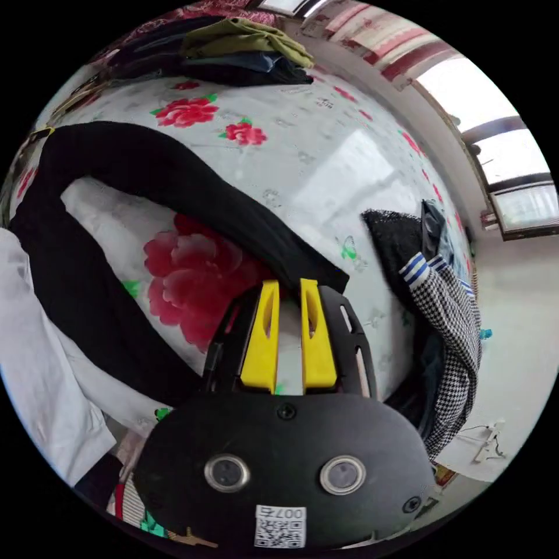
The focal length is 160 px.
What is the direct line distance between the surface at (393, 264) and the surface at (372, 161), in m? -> 0.353
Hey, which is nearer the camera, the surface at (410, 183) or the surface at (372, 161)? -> surface at (372, 161)
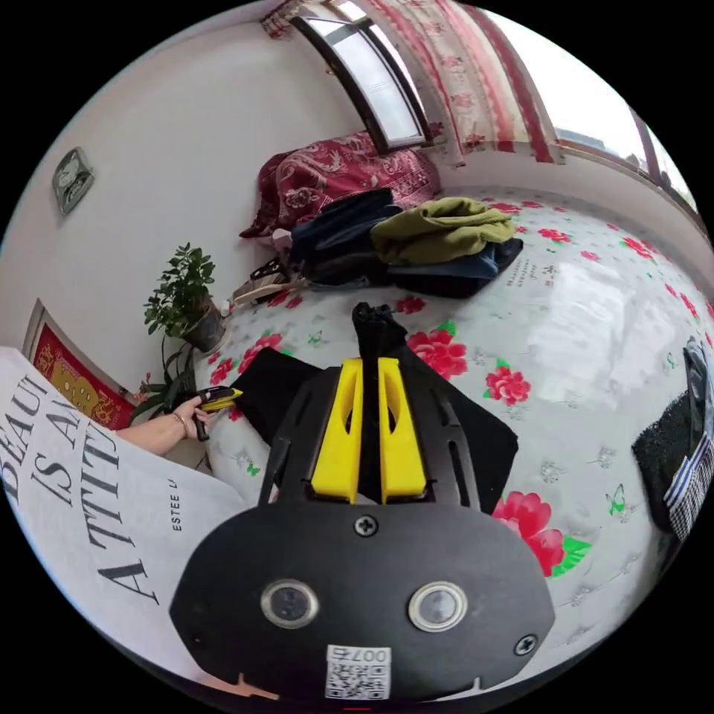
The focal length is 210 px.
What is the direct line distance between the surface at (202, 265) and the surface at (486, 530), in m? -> 1.081
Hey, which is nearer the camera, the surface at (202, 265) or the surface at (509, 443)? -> surface at (509, 443)
